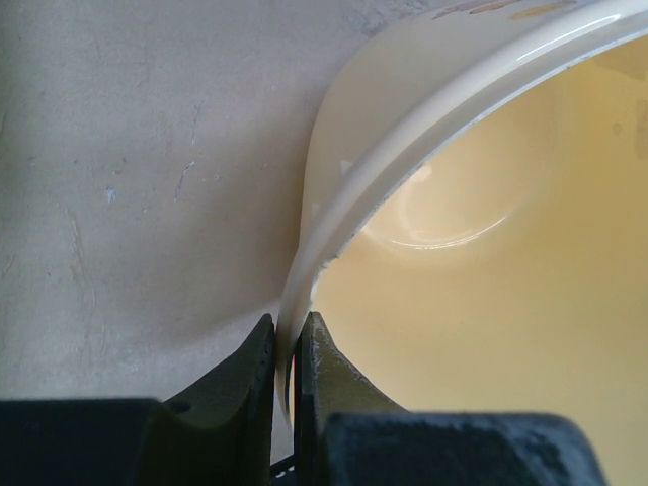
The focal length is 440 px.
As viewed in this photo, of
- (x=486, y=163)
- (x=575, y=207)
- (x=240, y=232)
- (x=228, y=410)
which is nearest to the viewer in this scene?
(x=228, y=410)

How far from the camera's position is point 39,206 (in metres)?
0.23

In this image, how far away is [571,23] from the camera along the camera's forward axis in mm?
86

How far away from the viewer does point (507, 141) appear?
251 mm

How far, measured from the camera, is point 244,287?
1.048 ft

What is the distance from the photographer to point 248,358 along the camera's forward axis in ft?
0.33

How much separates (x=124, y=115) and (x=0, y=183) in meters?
0.07

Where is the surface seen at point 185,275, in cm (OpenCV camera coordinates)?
(-9.3, 2.2, 29.0)

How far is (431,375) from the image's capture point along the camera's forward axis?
0.699ft

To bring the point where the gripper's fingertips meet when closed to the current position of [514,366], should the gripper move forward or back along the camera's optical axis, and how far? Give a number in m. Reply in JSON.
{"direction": "forward", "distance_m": 0.070}

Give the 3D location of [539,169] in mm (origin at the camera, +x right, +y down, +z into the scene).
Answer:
(123, -42, 250)

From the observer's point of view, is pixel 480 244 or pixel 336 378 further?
pixel 480 244

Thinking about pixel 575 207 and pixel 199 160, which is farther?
pixel 199 160

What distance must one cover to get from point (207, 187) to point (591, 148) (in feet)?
0.75

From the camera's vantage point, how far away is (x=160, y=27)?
266 mm

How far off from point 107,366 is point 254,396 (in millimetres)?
227

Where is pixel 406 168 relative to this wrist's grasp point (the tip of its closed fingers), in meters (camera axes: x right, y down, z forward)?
(0.029, -0.043, -0.050)

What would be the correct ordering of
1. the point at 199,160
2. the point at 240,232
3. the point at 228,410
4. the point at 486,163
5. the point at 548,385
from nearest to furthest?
the point at 228,410 < the point at 548,385 < the point at 486,163 < the point at 199,160 < the point at 240,232

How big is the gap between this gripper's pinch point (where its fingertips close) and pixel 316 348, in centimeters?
4.2

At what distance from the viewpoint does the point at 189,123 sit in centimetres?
28.2

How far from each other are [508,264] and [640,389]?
0.277ft

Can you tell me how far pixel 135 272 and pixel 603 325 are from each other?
0.26 meters

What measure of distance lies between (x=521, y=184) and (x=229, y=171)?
189 millimetres

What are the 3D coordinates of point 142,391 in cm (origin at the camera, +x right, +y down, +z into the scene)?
(-11.8, 9.6, 27.8)

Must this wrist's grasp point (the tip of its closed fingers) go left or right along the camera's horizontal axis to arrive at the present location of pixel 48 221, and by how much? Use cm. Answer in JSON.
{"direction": "left", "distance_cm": 14.3}

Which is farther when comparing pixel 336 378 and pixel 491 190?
pixel 491 190

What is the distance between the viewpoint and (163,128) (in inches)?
10.71
